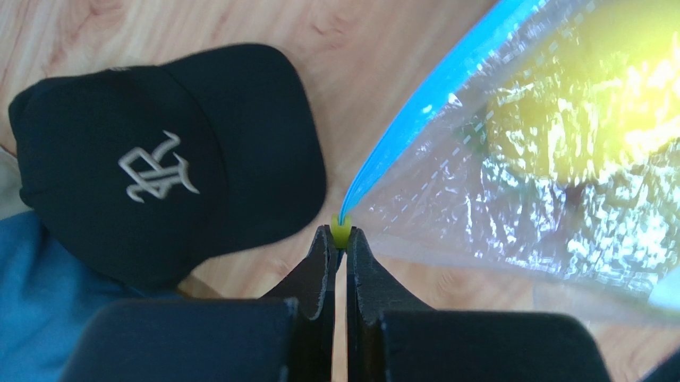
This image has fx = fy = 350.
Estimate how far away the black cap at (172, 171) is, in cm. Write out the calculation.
Physical span ≈ 20.8 cm
Opposite edges: (22, 198), (319, 145)
Span in pixels = √((319 − 22)² + (198 − 145)²) = 302 px
Distance from the camera = focal length × physical span ÷ span in pixels = 350 × 20.8 ÷ 302 = 24.1 cm
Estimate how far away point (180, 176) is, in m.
0.24
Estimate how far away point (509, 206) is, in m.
0.26
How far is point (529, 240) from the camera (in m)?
0.26
